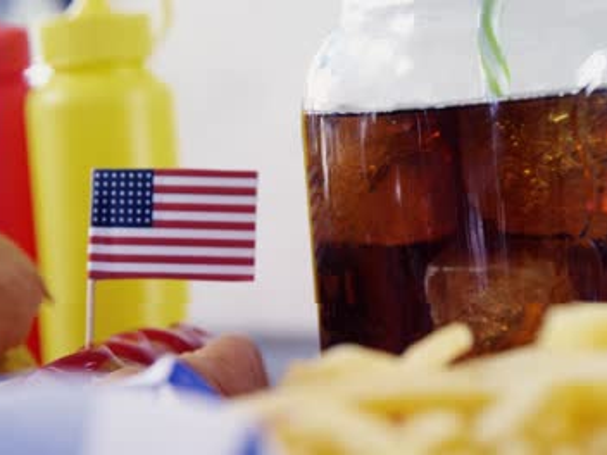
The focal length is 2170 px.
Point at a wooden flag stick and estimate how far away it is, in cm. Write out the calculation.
Position in the image: (90, 314)
Edges: (88, 347), (92, 280)
Apparent size = sqrt((92 - 88)^2 + (347 - 280)^2) = 67 px
Actual size: about 1.5 cm
Distance = focal length * actual size / apparent size = 2170 * 1.5 / 67 = 48.6 cm
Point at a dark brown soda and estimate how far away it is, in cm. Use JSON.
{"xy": [507, 212], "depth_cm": 42.5}
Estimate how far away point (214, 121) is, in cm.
65.8
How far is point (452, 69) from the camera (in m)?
0.447
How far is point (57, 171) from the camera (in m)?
0.574
